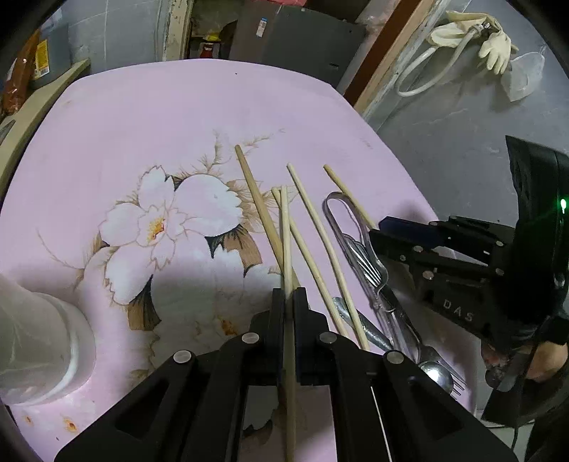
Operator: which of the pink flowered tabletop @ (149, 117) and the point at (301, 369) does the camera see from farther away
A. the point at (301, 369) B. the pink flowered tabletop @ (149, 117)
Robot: B
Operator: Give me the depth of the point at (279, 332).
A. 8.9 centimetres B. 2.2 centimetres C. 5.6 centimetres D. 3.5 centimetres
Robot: A
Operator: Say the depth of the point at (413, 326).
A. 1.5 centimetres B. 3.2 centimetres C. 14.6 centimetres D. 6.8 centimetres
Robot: C
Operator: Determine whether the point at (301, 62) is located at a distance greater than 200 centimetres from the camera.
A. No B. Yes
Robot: A
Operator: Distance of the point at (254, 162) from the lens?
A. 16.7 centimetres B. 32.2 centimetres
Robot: A
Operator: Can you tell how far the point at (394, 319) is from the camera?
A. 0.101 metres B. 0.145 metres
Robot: B
